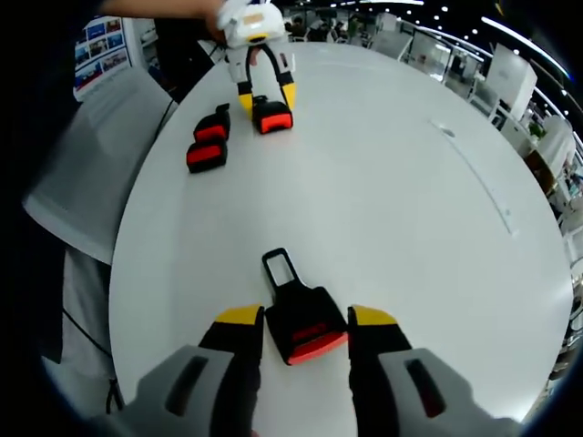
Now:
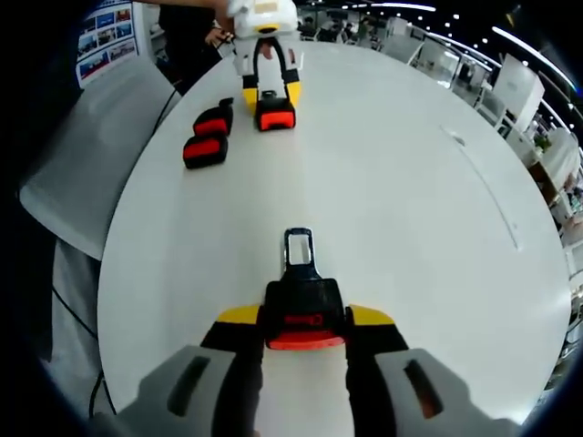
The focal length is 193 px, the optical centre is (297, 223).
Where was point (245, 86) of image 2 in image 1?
[240, 93]
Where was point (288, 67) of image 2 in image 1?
[281, 71]
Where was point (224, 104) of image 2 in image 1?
[221, 110]
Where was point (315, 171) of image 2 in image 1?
[312, 170]
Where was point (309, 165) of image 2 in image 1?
[306, 164]
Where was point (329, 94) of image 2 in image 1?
[322, 95]
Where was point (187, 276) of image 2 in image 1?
[195, 273]
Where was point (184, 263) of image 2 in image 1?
[192, 261]
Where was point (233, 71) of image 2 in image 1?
[228, 78]
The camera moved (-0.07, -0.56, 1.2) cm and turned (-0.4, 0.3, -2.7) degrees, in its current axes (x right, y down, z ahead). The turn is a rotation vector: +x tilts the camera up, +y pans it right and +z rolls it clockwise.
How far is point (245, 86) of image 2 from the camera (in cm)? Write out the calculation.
In image 1: (240, 93)
Lens distortion: too large to triangulate
Depth by eye ~ 21.8 cm
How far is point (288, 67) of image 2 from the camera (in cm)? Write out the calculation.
In image 1: (281, 71)
Lens distortion: too large to triangulate
Depth by eye ~ 20.6 cm
